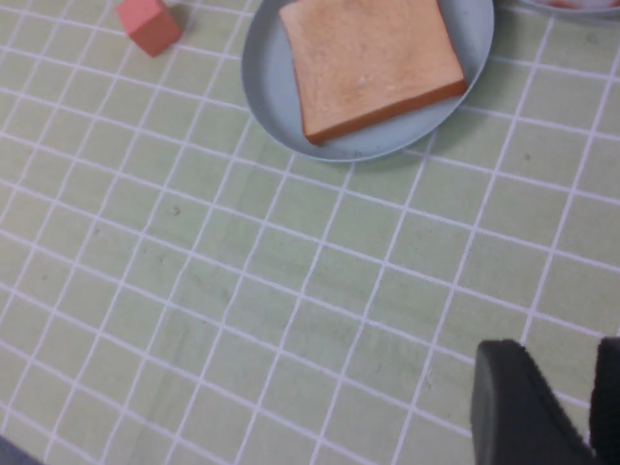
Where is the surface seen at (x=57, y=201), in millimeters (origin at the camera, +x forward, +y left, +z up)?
(505, 214, 26)

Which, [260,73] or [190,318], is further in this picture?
[260,73]

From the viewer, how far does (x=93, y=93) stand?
0.528 meters

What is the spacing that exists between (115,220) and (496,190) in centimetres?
29.5

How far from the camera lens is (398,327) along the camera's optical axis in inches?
14.77

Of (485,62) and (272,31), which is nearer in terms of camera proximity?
(485,62)

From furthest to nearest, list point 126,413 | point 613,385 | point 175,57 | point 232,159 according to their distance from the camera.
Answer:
point 175,57 → point 232,159 → point 126,413 → point 613,385

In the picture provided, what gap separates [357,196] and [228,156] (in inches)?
4.45

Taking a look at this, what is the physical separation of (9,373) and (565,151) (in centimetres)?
44.4

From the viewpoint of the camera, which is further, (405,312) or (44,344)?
(44,344)

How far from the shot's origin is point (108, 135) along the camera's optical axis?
507 mm

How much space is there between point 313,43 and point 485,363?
378 millimetres

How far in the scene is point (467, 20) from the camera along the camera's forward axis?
0.418 m

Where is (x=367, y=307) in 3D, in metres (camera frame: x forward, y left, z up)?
(0.386, -0.038, -0.050)

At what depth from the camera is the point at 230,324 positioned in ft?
1.366

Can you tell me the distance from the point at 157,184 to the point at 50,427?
201mm

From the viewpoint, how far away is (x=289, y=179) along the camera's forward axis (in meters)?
0.435

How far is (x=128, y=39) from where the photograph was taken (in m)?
0.534

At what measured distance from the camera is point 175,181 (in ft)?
1.540

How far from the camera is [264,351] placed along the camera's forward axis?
40.2 cm

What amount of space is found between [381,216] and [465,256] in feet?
0.209

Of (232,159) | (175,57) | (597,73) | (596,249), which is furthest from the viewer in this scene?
(175,57)

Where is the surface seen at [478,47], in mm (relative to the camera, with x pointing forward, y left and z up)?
(407, -116, 128)
